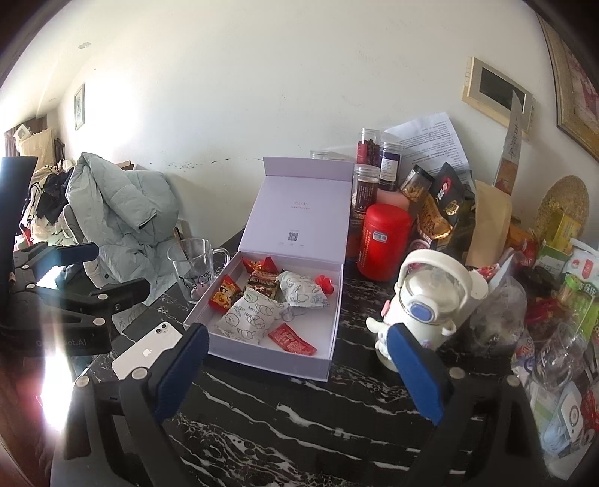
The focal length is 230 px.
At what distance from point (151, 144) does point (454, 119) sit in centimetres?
119.7

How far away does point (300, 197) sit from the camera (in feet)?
1.74

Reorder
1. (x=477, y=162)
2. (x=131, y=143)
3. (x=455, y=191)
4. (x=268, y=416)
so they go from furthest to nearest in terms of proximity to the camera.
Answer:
(x=131, y=143)
(x=477, y=162)
(x=455, y=191)
(x=268, y=416)

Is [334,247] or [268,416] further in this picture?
[334,247]

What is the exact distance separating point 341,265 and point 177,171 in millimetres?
838

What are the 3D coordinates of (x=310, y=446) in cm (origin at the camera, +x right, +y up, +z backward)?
(1.6, -23.3, -21.6)

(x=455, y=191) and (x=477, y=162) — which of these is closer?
(x=455, y=191)

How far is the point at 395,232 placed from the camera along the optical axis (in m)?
0.43

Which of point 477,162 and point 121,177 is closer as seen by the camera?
point 477,162

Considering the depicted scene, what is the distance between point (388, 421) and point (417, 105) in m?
0.69

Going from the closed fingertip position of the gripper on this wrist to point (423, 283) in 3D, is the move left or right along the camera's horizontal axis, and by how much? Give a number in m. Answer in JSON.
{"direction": "right", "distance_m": 0.150}

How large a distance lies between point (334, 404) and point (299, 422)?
54 mm

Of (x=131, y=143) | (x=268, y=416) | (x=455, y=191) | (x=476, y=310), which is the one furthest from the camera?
(x=131, y=143)

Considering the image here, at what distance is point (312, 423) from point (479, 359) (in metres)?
0.32

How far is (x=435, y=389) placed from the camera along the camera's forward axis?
0.06 meters

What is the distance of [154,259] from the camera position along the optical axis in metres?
0.85

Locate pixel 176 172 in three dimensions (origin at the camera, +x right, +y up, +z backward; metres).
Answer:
(-0.534, 0.383, -0.865)

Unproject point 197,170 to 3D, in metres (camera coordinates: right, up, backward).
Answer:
(-0.401, 0.359, -0.816)

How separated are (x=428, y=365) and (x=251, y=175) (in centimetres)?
77.8

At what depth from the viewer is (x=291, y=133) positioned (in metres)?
0.62

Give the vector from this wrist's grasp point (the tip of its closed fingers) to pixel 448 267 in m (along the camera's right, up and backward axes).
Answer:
(0.158, 0.028, -0.075)

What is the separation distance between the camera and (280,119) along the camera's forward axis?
2.000 feet

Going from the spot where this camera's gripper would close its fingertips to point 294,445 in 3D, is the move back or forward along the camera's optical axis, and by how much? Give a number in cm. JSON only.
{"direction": "forward", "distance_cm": 8.9}

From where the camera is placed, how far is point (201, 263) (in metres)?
0.38

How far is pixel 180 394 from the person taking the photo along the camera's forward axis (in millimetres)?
73

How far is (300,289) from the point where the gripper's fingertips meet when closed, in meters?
0.26

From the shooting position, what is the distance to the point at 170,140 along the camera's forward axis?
787 mm
